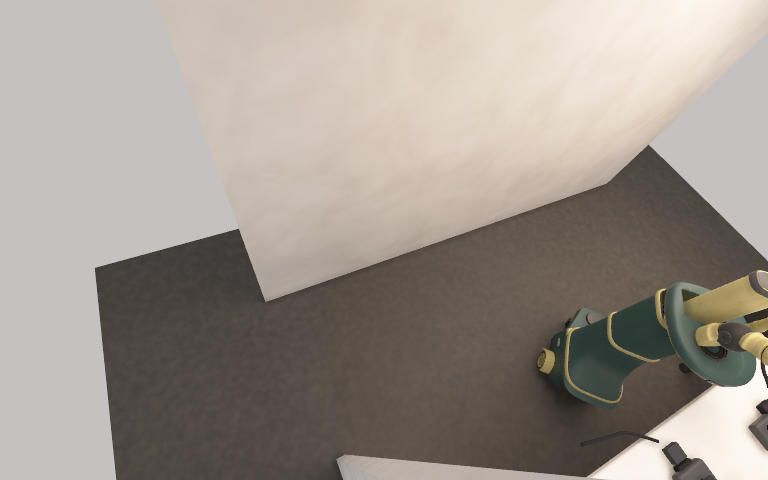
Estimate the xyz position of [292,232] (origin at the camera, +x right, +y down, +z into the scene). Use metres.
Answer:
(-0.450, -0.037, 1.754)

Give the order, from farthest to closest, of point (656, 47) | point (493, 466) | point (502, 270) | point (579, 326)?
point (502, 270) > point (579, 326) > point (493, 466) > point (656, 47)

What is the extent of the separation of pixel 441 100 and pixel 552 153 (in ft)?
3.984

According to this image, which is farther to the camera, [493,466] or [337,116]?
[493,466]

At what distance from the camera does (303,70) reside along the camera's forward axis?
1.051 m

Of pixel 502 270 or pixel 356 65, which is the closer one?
pixel 356 65

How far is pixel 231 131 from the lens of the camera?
1.120 metres

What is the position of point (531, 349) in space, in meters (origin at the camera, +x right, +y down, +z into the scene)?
(0.998, 0.741, 2.415)

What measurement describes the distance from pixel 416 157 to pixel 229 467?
6.006 feet

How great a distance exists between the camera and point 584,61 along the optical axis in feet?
5.275

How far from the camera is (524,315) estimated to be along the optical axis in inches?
99.85

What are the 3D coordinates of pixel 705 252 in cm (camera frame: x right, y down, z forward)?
(280.3, 10.9, 311.3)

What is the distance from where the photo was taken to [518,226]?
294.1 cm

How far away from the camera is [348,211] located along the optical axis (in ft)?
5.951

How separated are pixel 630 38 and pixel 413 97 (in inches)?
43.51

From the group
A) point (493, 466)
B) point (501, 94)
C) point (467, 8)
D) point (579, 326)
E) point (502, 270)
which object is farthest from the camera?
point (502, 270)

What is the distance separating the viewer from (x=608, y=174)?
124.37 inches

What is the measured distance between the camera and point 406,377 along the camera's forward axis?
7.211 feet

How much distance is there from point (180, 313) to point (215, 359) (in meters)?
0.374

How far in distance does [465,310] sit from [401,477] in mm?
2131

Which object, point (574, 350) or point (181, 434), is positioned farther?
point (574, 350)

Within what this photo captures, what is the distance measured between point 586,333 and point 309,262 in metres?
1.676

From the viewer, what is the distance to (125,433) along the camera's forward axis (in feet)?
6.049
